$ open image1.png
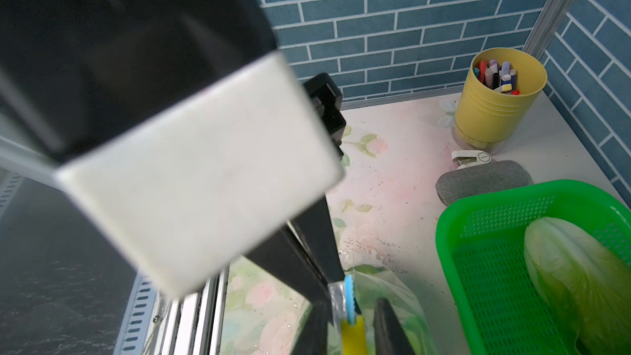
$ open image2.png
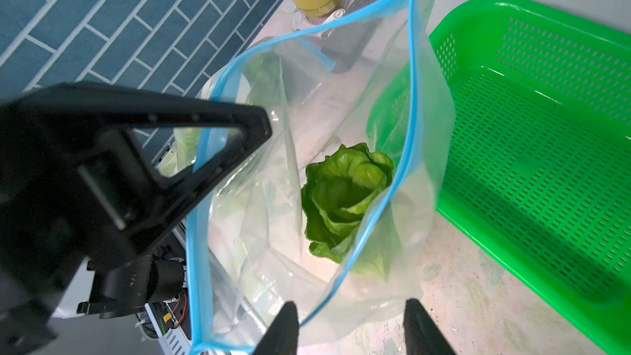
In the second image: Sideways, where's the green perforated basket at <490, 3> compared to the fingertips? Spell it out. One hundred ninety millimetres to the right
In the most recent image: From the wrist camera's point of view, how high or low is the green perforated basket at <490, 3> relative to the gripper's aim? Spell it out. One hundred ten millimetres up
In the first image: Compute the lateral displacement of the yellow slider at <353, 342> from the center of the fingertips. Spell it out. Three millimetres to the right
